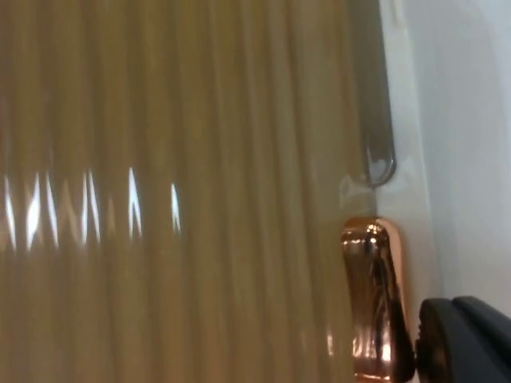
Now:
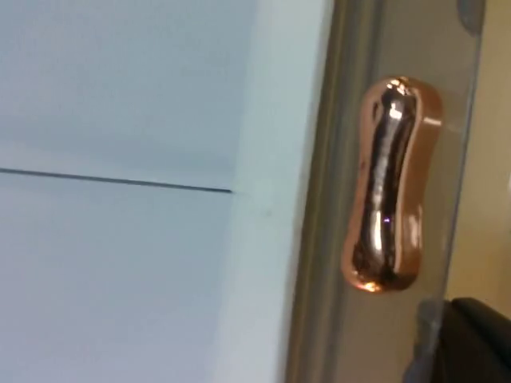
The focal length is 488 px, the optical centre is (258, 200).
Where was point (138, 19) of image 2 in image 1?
out of view
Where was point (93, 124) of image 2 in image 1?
out of view
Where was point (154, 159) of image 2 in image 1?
out of view
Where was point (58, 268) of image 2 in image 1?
out of view
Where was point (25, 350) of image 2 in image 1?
out of view
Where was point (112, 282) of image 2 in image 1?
out of view
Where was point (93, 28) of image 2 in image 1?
out of view
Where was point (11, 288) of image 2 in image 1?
out of view
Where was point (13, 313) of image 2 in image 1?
out of view
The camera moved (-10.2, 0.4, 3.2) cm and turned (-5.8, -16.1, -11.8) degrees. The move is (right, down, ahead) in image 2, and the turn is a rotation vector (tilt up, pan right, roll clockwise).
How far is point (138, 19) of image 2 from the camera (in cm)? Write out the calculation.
Same point in image 1: out of view, so can't triangulate
Depth by eye ≈ 35.5 cm
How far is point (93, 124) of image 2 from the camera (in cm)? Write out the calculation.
Same point in image 1: out of view, so can't triangulate
Depth by eye ≈ 35.2 cm
